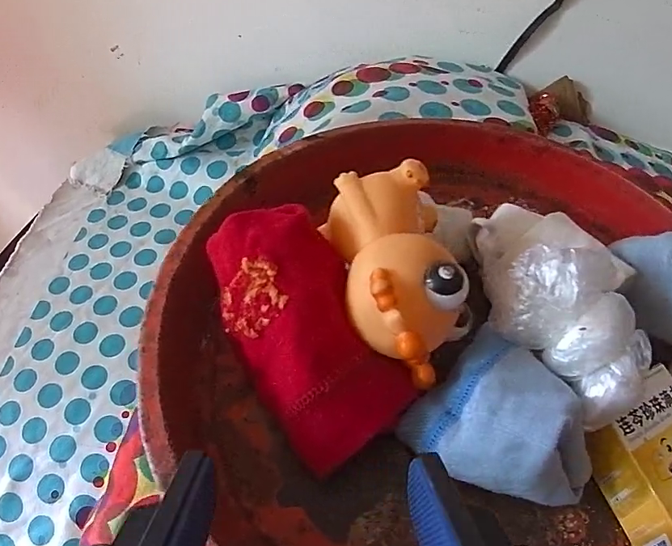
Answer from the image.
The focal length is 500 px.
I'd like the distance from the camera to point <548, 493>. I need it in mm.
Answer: The depth is 156 millimetres.
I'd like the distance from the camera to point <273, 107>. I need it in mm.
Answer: The depth is 500 millimetres.
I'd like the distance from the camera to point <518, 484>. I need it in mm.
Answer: The depth is 153 millimetres.
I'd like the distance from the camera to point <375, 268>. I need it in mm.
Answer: The depth is 169 millimetres.
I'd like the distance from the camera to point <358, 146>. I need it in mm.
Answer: The depth is 295 millimetres.
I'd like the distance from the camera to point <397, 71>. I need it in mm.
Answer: The depth is 394 millimetres.
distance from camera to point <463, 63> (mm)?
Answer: Depth: 424 millimetres.
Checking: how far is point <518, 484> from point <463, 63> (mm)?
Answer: Around 385 millimetres, point to point.
